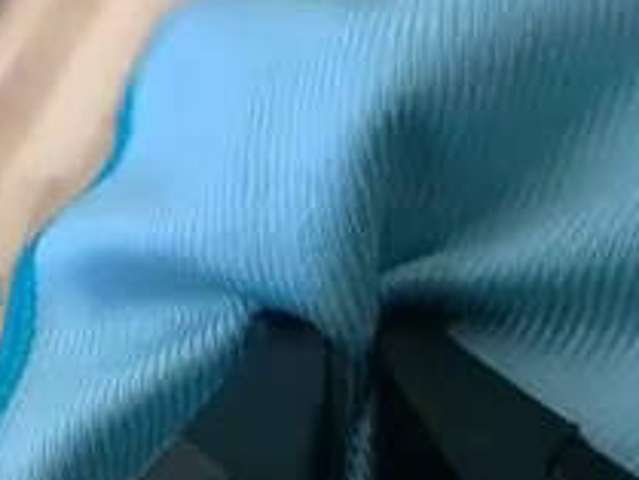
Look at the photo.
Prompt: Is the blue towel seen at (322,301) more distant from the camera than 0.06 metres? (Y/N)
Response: Y

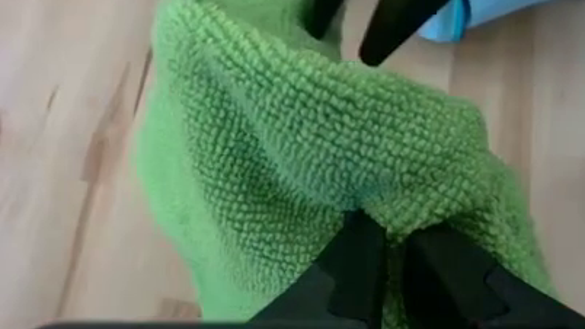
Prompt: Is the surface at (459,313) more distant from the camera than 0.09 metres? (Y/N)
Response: N

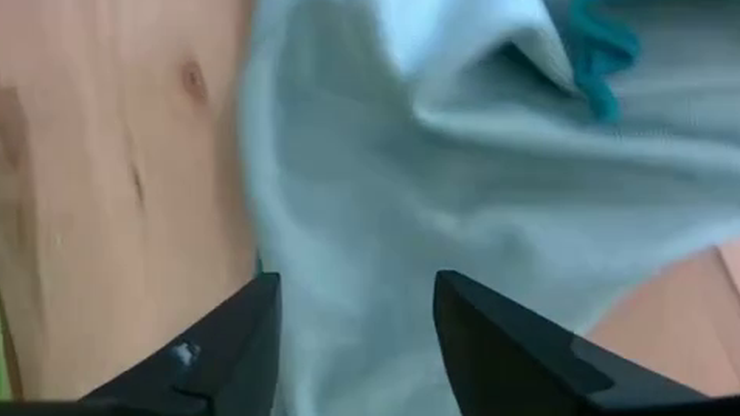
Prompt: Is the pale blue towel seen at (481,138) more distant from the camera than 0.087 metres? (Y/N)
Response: Y

